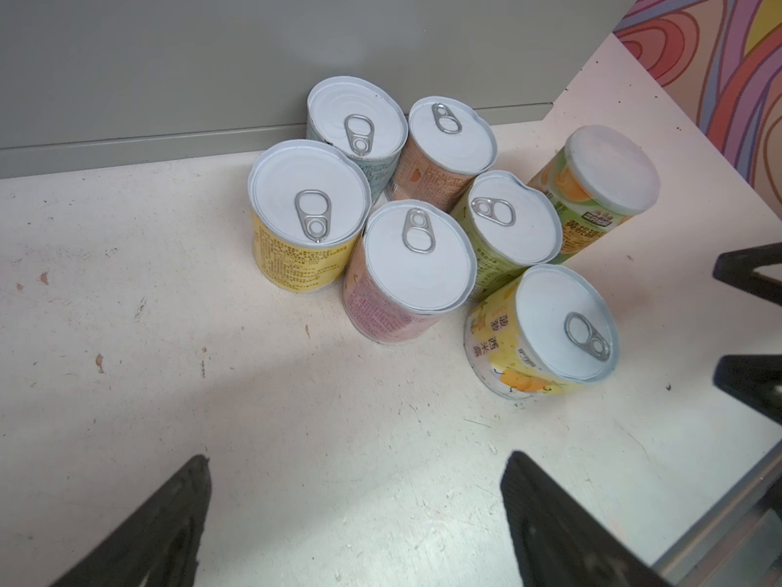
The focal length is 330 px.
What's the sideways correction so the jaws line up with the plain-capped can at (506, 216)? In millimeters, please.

Right: 110 millimeters.

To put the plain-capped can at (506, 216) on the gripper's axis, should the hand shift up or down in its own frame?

Up.

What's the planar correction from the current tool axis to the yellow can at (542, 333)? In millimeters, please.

Right: 117 millimeters, down: 25 millimeters.

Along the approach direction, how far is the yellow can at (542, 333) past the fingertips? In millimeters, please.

105 millimeters.

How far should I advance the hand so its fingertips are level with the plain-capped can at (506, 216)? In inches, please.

6.6 inches.

